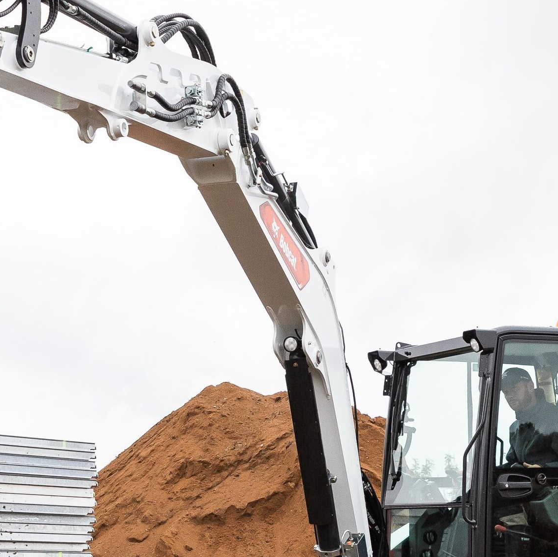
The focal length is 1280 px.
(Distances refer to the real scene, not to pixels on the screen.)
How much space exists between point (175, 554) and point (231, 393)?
3.99 metres

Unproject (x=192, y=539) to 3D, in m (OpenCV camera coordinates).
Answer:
(-1.22, 3.71, 17.93)

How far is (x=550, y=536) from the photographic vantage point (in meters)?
8.13

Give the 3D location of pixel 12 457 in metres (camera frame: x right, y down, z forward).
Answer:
(-2.36, 1.59, 11.07)

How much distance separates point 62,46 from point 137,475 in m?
14.7

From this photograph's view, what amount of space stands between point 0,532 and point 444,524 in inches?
177

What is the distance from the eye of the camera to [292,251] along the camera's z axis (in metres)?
8.08

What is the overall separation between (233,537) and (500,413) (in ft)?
34.5

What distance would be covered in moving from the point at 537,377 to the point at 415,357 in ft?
2.67

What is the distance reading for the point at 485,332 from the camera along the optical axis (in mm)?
8152

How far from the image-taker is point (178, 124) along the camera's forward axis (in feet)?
23.0

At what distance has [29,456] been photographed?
1121 cm

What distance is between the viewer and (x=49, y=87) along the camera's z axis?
584cm

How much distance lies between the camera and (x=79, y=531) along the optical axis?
38.3 ft

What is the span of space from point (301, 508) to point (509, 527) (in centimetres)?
1043

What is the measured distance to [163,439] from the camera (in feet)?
67.0

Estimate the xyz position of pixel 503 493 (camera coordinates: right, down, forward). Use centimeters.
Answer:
(134, 130, 774)

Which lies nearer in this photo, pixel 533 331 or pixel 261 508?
pixel 533 331

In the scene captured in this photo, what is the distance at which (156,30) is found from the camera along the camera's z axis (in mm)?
6838
